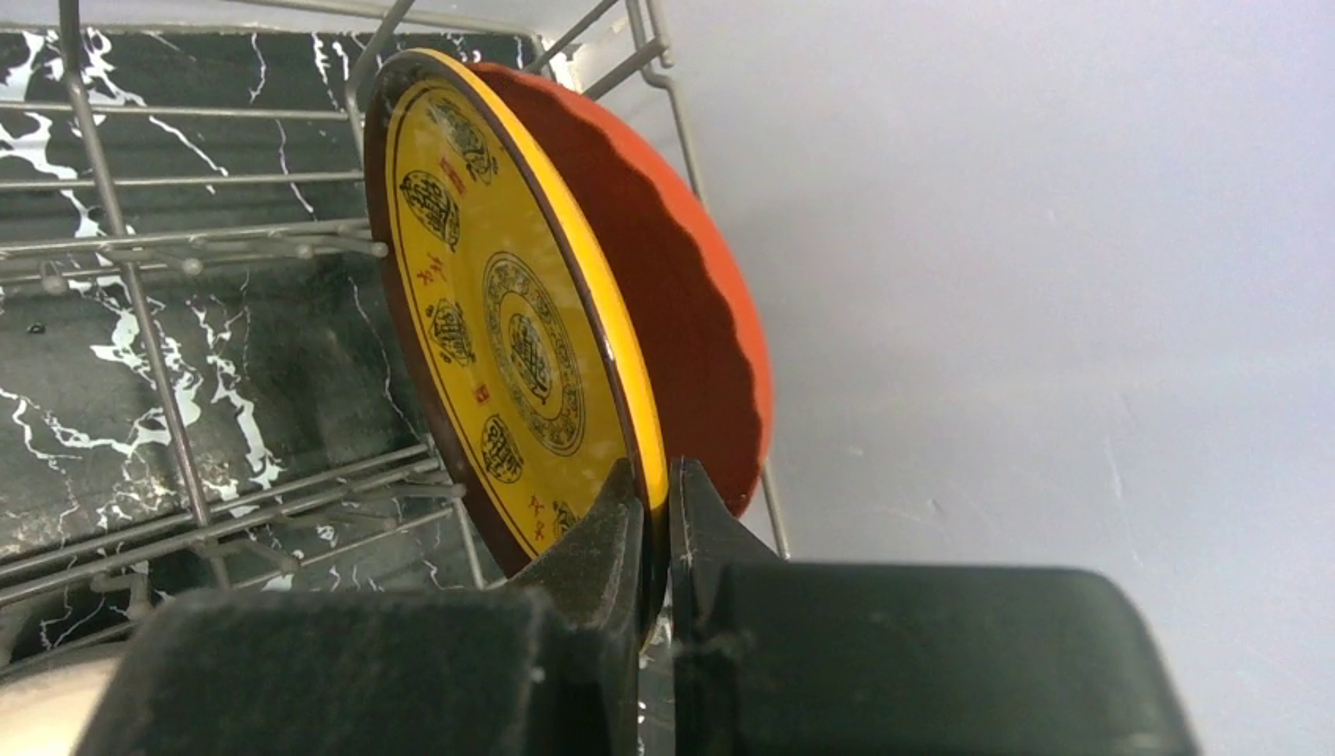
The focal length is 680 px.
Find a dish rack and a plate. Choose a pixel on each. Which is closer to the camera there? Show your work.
Dish rack: pixel (395, 476), depth ≈ 30.9 cm
Plate: pixel (665, 248), depth ≈ 16.7 cm
Compare the depths: 16.7 < 30.9
Answer: plate
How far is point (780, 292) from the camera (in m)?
0.370
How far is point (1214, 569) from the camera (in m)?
0.255
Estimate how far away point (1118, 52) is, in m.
0.234
